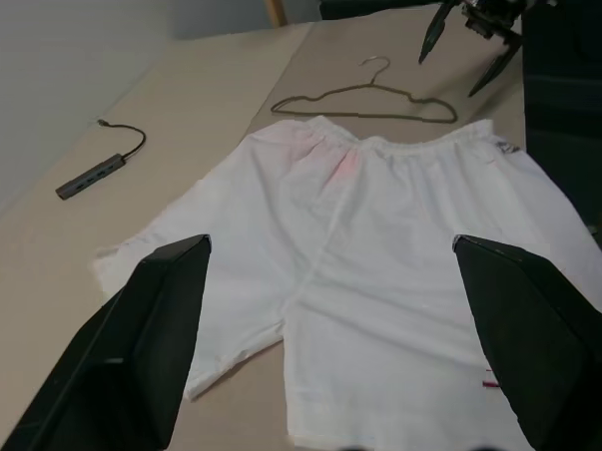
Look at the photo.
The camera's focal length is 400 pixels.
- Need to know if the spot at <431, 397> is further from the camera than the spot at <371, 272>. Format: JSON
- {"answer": false}
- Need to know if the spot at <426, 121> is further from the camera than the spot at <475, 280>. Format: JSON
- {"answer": true}
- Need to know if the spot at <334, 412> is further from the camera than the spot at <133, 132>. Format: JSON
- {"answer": false}
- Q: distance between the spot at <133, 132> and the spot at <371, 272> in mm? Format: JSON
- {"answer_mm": 524}
